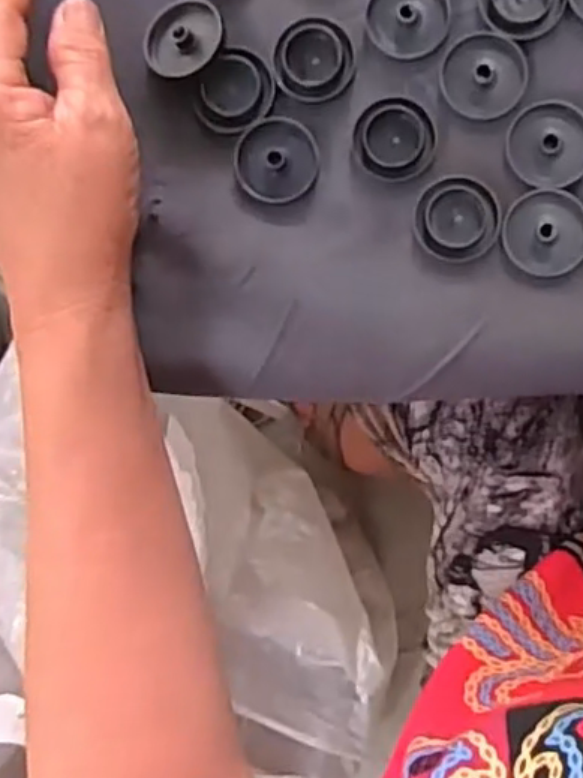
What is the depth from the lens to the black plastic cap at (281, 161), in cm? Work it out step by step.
Edges: (276, 116), (276, 206)
Actual span parallel to the image plane ≈ 3.6 cm
Apparent span = 206 - 116 = 90 px
Focal length ≈ 850 px
Distance = focal length · actual span / apparent span = 850 · 3.6 / 90 = 34.0 cm
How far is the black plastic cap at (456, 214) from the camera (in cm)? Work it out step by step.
Edges: (456, 176), (456, 262)
Actual span parallel to the image plane ≈ 3.4 cm
Apparent span = 262 - 176 = 86 px
Distance = focal length · actual span / apparent span = 850 · 3.4 / 86 = 33.6 cm
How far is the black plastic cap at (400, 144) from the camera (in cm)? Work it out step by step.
Edges: (395, 98), (395, 180)
Actual span parallel to the image plane ≈ 3.3 cm
Apparent span = 180 - 98 = 82 px
Distance = focal length · actual span / apparent span = 850 · 3.3 / 82 = 34.2 cm
